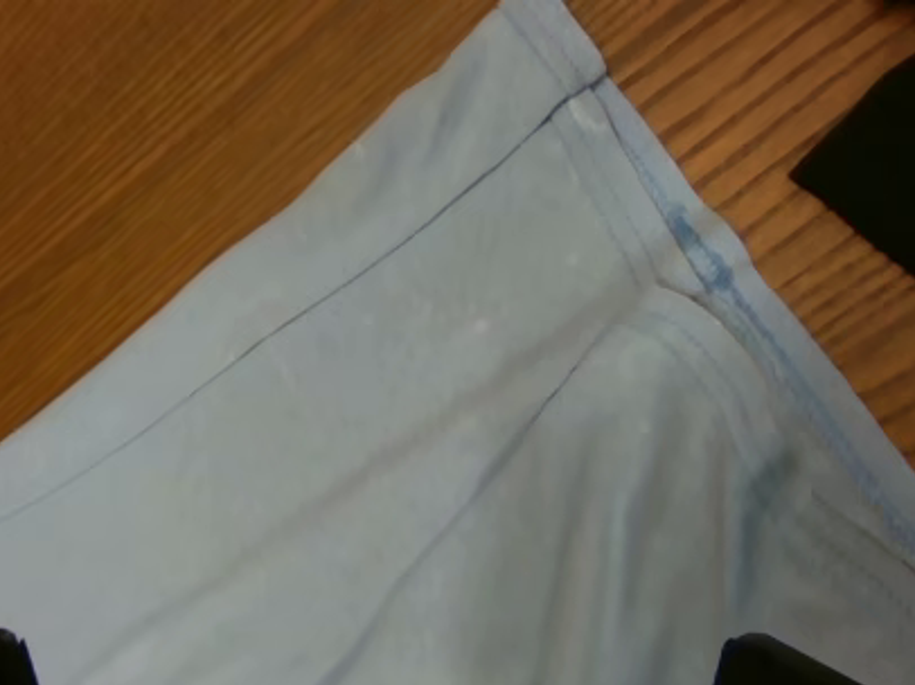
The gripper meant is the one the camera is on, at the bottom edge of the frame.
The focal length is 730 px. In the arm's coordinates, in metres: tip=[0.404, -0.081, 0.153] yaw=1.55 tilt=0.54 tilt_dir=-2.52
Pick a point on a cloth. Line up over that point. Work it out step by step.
Cloth: pixel (476, 458)
Going straight down, the gripper lands at: (536, 506)
Error right in the picture ≈ -0.020 m
Error up in the picture ≈ 0.016 m
Picture right, in the arm's axes = (cos(yaw), sin(yaw)) = (cos(1.55), sin(1.55)) = (0.021, 1.000)
Picture up, in the arm's axes = (-sin(yaw), cos(yaw)) = (-1.000, 0.021)
Move = error right × picture right + error up × picture up = -0.020 × (0.021, 1.000) + 0.016 × (-1.000, 0.021) = (-0.016, -0.020) m
Goal = tip + move = (0.404, -0.081) + (-0.016, -0.020) = (0.388, -0.101) m
Length of the move = √((-0.016)² + (-0.020)²) = 0.026 m
Lined up already (within 0.02 m)? 0.026 ≥ 0.02, so no
